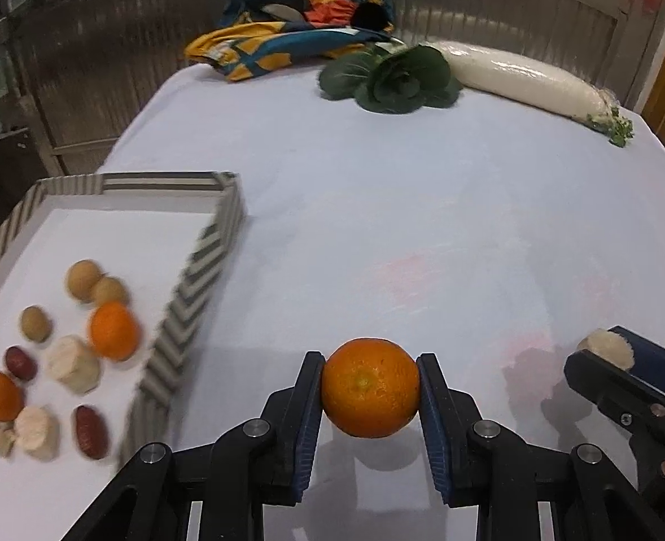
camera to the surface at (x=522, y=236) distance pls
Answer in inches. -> 9.1 inches
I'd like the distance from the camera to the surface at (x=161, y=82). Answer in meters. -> 0.650 meters
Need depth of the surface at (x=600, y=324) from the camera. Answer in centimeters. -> 18.1 centimeters
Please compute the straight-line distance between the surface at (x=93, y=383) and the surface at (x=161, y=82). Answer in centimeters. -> 74.8 centimeters
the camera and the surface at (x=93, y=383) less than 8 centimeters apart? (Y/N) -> N
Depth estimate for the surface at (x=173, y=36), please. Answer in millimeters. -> 560 millimeters
